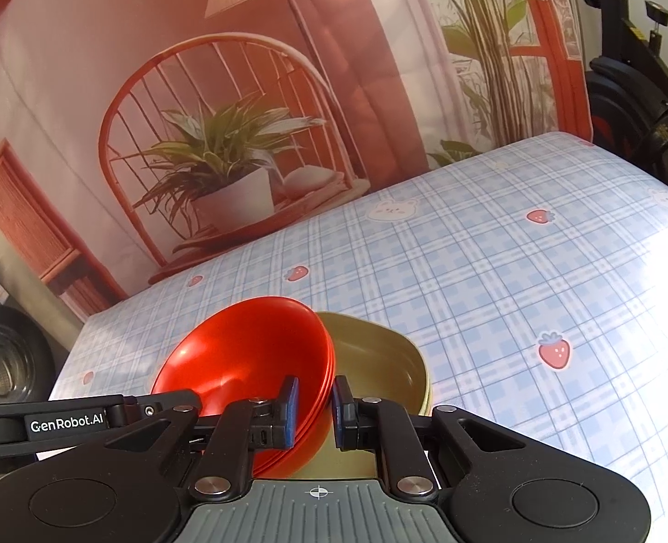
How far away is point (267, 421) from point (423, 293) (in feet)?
0.736

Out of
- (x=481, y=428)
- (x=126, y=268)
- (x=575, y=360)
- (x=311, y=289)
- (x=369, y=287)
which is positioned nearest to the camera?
(x=481, y=428)

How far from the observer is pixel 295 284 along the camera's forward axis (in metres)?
0.371

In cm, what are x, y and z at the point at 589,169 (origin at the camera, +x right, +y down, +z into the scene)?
(31.1, -13.3, 32.5)

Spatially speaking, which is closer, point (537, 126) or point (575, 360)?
point (575, 360)

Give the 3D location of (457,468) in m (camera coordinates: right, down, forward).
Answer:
(0.028, 0.042, 0.063)

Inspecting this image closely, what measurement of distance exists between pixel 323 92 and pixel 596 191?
392 millimetres

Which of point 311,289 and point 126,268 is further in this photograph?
point 126,268

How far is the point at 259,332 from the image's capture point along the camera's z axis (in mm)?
192

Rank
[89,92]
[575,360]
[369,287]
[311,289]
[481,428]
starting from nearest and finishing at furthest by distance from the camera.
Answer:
1. [481,428]
2. [575,360]
3. [369,287]
4. [311,289]
5. [89,92]

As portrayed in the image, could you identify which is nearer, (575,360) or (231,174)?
(575,360)

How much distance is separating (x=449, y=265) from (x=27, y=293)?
1.596 metres

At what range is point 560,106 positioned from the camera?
0.479 meters

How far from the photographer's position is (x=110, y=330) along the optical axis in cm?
47.4

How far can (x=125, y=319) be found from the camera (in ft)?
1.572

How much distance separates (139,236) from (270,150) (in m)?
0.292

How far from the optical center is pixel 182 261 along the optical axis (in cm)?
62.2

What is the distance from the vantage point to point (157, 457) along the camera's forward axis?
58 millimetres

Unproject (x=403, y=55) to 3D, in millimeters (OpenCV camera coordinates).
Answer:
(110, -331, 448)

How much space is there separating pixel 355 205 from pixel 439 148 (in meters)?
0.215

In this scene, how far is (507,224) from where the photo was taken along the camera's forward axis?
31.3cm

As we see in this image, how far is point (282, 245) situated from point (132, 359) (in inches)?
9.84

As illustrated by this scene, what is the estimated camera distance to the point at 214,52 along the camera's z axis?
40.6 cm
